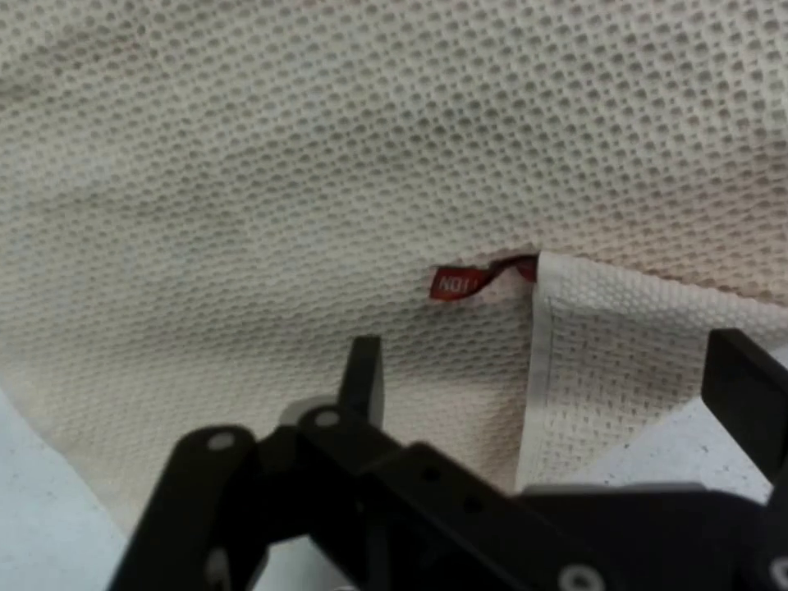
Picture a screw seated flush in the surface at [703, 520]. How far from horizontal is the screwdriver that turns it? around 12°
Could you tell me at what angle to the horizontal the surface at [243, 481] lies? around 82°
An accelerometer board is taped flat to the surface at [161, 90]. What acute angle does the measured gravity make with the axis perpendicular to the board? around 2°
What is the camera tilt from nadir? around 34°
